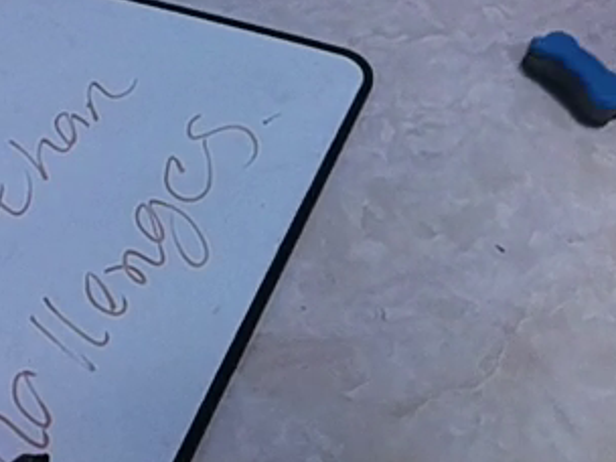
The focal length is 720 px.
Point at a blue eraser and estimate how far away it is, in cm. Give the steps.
Location: (570, 71)
Edge pixels: (560, 100), (593, 56)
Size in pixels = √((593 − 560)² + (100 − 56)²) = 55 px
Actual size ≈ 3.4 cm
Distance from the camera = focal length × actual size / size in pixels = 720 × 3.4 / 55 = 44.5 cm
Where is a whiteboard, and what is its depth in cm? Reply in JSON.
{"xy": [31, 258], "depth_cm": 32.8}
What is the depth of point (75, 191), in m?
0.358
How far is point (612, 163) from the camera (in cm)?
40.0
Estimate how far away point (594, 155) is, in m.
0.402
